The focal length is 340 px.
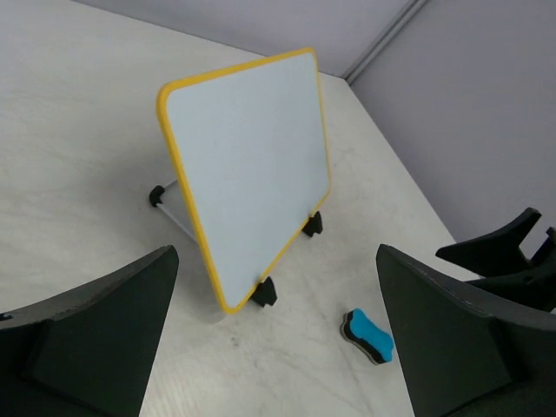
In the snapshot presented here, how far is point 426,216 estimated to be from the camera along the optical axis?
76.1 cm

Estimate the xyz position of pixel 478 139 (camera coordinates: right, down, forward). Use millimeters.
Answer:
(449, -168, 763)

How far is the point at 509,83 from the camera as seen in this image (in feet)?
2.34

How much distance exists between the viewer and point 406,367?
4.63 inches

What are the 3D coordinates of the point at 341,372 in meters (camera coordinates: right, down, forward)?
(0.071, 0.182, 0.390)

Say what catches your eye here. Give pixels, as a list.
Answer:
- thin wire leg (178, 222)

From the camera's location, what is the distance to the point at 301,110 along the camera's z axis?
425 mm

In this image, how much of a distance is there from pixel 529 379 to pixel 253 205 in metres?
0.29

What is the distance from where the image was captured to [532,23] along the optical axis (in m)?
0.68

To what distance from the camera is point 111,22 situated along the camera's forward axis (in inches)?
19.19

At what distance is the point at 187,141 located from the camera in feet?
0.84

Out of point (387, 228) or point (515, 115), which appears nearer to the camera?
point (387, 228)

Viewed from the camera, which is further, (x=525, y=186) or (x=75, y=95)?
(x=525, y=186)

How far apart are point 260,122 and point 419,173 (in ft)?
2.08

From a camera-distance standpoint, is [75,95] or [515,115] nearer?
[75,95]

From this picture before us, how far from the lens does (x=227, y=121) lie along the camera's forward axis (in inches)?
11.67

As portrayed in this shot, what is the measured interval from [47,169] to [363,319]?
0.39 m

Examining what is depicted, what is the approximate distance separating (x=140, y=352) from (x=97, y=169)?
293 millimetres
